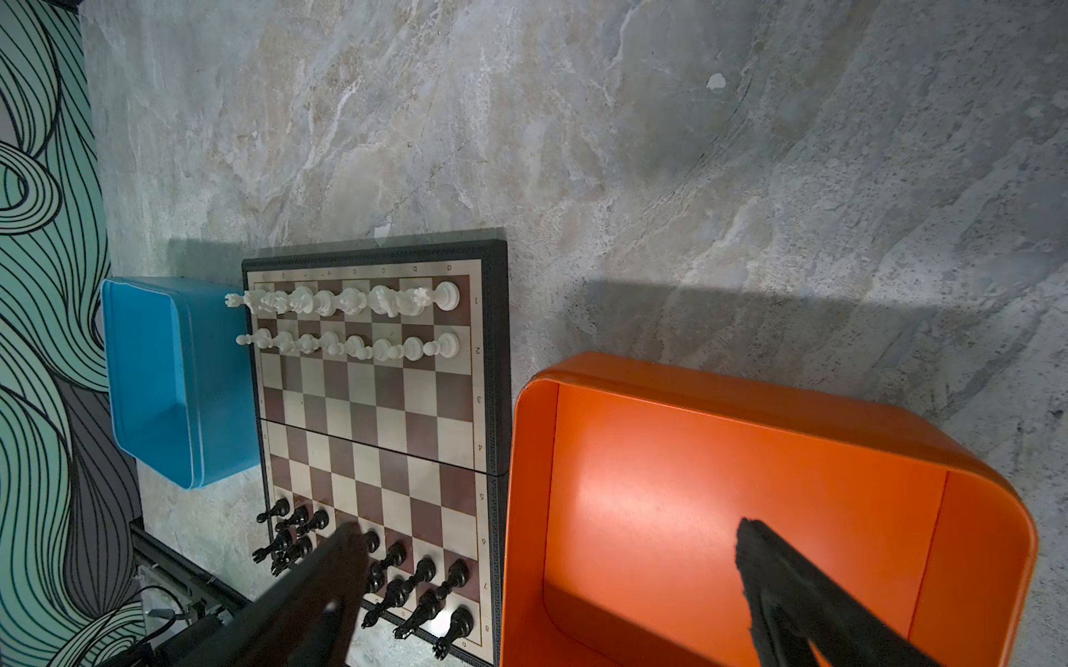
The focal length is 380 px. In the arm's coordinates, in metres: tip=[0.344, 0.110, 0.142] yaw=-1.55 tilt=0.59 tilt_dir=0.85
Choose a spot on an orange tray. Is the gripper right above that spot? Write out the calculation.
Orange tray: pixel (654, 452)
Going straight down, the gripper lands at: (647, 406)
Offset right in the picture ≈ 0.004 m
Offset up in the picture ≈ -0.025 m
Picture right, in the arm's axes = (cos(yaw), sin(yaw)) = (cos(-1.55), sin(-1.55)) = (0.021, -1.000)
Picture up, in the arm's axes = (-sin(yaw), cos(yaw)) = (1.000, 0.021)
Move = offset right × picture right + offset up × picture up = 0.004 × (0.021, -1.000) + (-0.025) × (1.000, 0.021) = (-0.025, -0.005) m
New position = tip + move = (0.344, 0.110) + (-0.025, -0.005) = (0.319, 0.105) m
Length of the move = √((-0.025)² + (-0.005)²) = 0.025 m
Lined up (within 0.02 m)? 0.025 ≥ 0.02, so no
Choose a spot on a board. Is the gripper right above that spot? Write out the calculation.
Board: pixel (384, 438)
Going straight down, the gripper lands at: (647, 406)
Offset right in the picture ≈ -0.200 m
Offset up in the picture ≈ -0.046 m
Picture right, in the arm's axes = (cos(yaw), sin(yaw)) = (cos(-1.55), sin(-1.55)) = (0.021, -1.000)
Picture up, in the arm's axes = (-sin(yaw), cos(yaw)) = (1.000, 0.021)
Move = offset right × picture right + offset up × picture up = -0.200 × (0.021, -1.000) + (-0.046) × (1.000, 0.021) = (-0.050, 0.199) m
New position = tip + move = (0.344, 0.110) + (-0.050, 0.199) = (0.294, 0.309) m
Length of the move = √((-0.050)² + 0.199²) = 0.205 m
Lined up (within 0.02 m)? 0.205 ≥ 0.02, so no
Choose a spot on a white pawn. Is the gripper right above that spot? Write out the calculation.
White pawn: pixel (446, 346)
Going straight down, the gripper lands at: (647, 406)
Offset right in the picture ≈ -0.128 m
Offset up in the picture ≈ 0.027 m
Picture right, in the arm's axes = (cos(yaw), sin(yaw)) = (cos(-1.55), sin(-1.55)) = (0.021, -1.000)
Picture up, in the arm's axes = (-sin(yaw), cos(yaw)) = (1.000, 0.021)
Move = offset right × picture right + offset up × picture up = -0.128 × (0.021, -1.000) + 0.027 × (1.000, 0.021) = (0.024, 0.129) m
New position = tip + move = (0.344, 0.110) + (0.024, 0.129) = (0.368, 0.239) m
Length of the move = √(0.024² + 0.129²) = 0.131 m
Lined up (within 0.02 m)? 0.131 ≥ 0.02, so no
